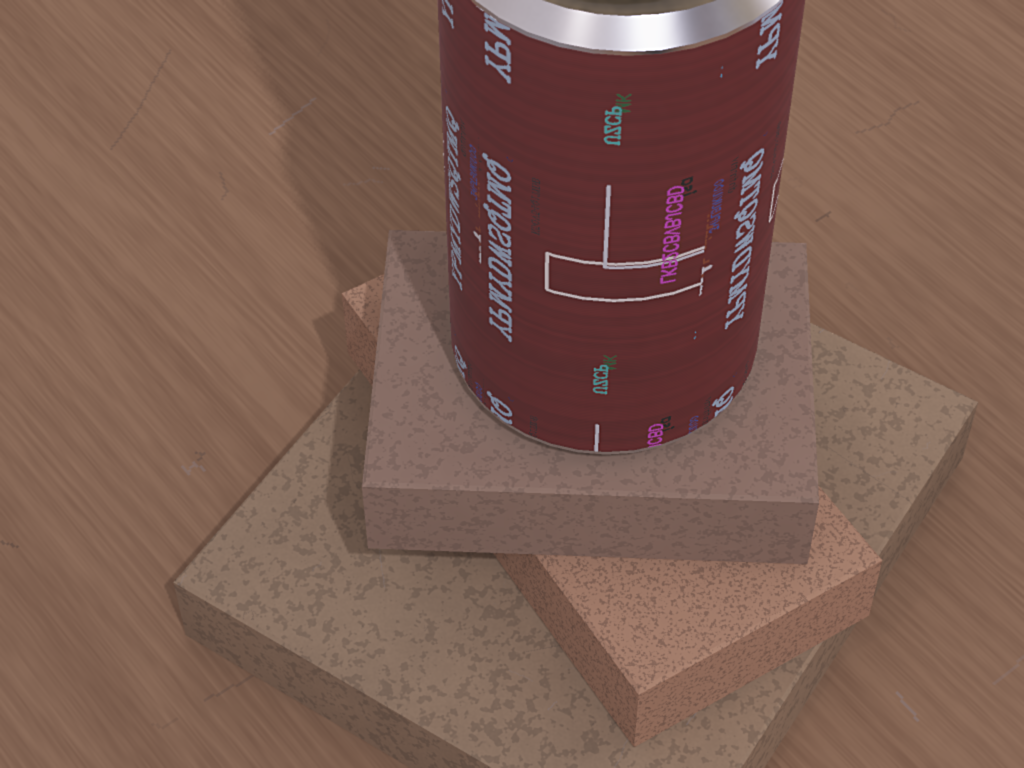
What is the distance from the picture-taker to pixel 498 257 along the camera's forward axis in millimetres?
415

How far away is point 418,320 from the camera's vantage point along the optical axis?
0.479 meters

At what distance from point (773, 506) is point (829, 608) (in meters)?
0.035

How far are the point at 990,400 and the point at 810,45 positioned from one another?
13.4 cm

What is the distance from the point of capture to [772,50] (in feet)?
1.238

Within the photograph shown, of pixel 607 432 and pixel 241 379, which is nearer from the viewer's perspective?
pixel 607 432

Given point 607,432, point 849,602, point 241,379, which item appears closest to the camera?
point 607,432

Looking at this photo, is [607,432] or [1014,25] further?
[1014,25]

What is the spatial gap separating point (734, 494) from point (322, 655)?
10.1 cm

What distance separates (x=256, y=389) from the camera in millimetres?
560

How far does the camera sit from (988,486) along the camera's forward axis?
0.541 meters

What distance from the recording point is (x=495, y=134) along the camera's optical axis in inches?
15.33

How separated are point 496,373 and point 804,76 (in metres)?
0.221

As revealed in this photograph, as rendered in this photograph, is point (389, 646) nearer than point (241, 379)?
Yes

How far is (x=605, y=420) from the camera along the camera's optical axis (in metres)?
0.442

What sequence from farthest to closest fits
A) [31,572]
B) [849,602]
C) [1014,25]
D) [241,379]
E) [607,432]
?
[1014,25]
[241,379]
[31,572]
[849,602]
[607,432]

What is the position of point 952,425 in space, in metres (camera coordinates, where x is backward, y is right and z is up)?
(-0.522, 0.105, -0.010)

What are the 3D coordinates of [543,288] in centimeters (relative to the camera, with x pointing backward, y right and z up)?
(-41.4, 0.6, 1.8)

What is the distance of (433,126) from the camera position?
61.7 cm

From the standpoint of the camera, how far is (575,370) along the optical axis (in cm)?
43.0

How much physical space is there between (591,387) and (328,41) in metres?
0.238

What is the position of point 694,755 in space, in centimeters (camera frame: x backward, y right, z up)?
(-46.8, 3.9, -8.0)

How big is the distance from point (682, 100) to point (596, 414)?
8.8 centimetres
